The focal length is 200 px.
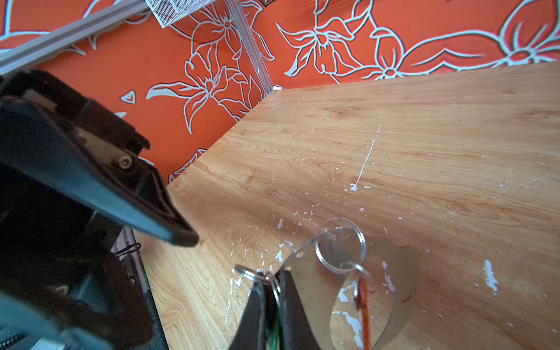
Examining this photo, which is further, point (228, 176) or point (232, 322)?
point (228, 176)

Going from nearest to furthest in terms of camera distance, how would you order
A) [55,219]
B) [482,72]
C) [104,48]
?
1. [55,219]
2. [482,72]
3. [104,48]

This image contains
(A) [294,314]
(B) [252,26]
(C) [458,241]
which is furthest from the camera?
(B) [252,26]

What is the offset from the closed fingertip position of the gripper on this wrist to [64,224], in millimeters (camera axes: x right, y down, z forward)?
(-107, -25, 4)

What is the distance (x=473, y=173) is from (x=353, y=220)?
0.17 m

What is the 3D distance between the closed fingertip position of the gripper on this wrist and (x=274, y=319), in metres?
0.02

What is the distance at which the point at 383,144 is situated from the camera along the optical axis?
1.235 ft

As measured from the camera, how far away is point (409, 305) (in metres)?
0.20

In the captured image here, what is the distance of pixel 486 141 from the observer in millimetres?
292

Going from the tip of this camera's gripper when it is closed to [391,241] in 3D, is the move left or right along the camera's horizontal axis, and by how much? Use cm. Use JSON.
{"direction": "right", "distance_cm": 15.2}

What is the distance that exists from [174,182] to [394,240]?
640mm

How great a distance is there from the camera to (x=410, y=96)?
44.1cm

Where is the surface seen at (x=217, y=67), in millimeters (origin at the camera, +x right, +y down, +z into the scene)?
(-221, -377, 766)

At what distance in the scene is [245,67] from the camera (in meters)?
0.84

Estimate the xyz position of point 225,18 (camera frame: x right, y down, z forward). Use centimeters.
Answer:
(-18.7, -54.1, 74.5)

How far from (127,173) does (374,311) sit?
10.14 inches

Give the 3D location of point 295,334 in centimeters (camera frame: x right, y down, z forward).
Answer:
(0.6, 4.7, 6.1)

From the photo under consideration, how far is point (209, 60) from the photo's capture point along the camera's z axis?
74.1 centimetres

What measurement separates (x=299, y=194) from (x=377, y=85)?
0.39 m

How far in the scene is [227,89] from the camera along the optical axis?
808 mm

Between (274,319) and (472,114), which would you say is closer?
(274,319)

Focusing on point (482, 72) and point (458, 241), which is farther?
point (482, 72)

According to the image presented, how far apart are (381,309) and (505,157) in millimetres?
259

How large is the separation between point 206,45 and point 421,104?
0.71 meters

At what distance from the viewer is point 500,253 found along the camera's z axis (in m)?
0.20

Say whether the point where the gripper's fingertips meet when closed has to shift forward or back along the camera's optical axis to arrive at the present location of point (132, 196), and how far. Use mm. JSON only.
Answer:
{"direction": "back", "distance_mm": 24}

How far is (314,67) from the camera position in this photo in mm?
703
